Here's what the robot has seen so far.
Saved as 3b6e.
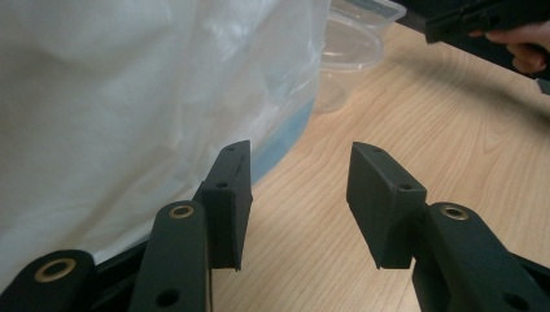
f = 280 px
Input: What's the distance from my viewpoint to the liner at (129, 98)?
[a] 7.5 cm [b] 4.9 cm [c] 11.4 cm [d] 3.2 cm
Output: a
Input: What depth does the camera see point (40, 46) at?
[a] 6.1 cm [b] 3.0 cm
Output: a
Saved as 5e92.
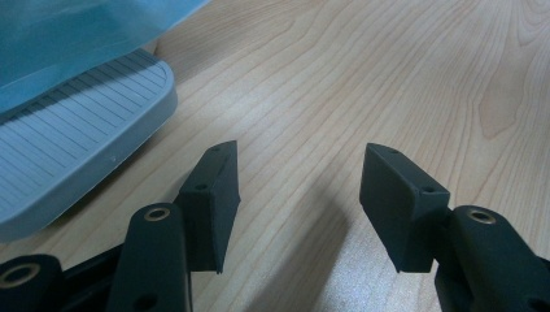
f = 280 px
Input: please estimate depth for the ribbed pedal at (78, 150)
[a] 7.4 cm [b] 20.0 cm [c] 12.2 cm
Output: a
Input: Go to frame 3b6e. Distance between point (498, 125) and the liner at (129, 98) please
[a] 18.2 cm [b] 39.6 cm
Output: b
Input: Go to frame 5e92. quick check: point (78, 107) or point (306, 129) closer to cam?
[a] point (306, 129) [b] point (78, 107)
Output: b
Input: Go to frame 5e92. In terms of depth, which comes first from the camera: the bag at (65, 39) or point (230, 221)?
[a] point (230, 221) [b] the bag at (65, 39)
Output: b
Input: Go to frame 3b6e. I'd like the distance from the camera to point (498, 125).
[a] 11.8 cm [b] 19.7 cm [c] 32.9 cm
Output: c
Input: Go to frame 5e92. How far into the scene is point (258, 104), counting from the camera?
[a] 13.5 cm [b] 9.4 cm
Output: a
